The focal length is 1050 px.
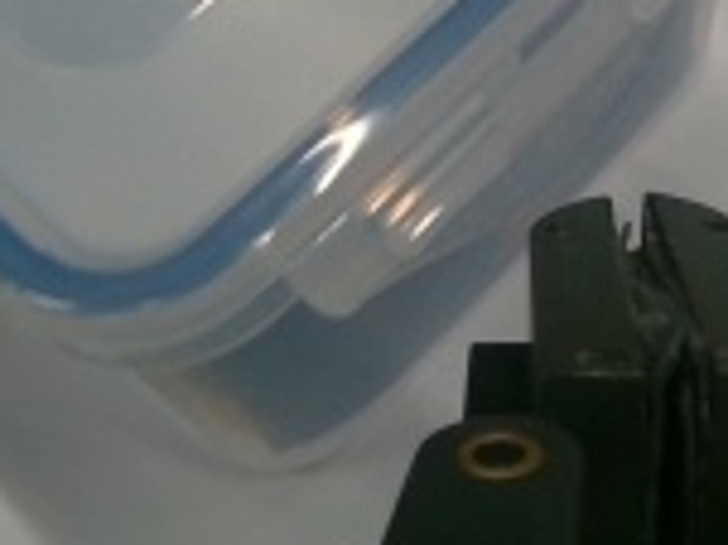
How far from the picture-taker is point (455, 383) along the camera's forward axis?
0.556ft

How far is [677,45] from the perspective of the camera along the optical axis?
185 millimetres

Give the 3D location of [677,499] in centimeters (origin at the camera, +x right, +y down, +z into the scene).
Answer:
(2.4, 1.8, 7.9)

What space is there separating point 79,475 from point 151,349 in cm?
7.2

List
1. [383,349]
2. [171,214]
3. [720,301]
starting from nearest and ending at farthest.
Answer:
[720,301] < [171,214] < [383,349]

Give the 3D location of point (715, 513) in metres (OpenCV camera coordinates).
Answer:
(0.026, 0.018, 0.075)

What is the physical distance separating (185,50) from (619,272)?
0.059 meters

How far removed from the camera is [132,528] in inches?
6.71

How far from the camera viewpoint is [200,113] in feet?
0.393

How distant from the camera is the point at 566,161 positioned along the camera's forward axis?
17.8cm

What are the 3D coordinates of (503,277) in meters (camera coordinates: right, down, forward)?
(0.024, 0.001, 0.177)

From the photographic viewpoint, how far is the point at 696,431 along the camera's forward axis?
0.077 meters

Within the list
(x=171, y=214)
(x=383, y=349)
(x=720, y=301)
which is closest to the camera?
(x=720, y=301)

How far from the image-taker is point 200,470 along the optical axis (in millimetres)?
172

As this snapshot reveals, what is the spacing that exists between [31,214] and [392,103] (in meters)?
0.040

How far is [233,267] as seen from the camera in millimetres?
111

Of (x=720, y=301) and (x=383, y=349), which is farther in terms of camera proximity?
(x=383, y=349)

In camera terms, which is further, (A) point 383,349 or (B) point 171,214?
(A) point 383,349

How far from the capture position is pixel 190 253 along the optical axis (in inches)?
4.41

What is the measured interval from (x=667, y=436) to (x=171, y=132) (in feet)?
0.215

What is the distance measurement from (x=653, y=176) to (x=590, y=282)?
9.5 centimetres

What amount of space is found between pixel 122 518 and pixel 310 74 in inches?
3.34
